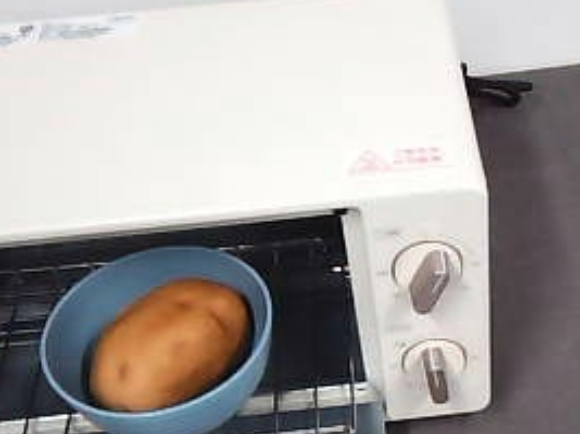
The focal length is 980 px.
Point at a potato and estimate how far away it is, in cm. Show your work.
Position in the image: (166, 343)
Endpoints: (94, 397), (243, 298)
Size in the image = sqrt((243 - 94)^2 + (397 - 298)^2) = 179 px
True size: about 9.1 cm
Distance = focal length * true size / size in the image = 980 * 9.1 / 179 = 49.8 cm
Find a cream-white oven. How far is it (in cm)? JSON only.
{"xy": [153, 109], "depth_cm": 53.1}
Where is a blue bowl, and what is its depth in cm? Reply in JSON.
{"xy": [79, 383], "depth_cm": 51.6}
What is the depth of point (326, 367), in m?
0.613
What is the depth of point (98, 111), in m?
0.532
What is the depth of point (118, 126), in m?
0.521
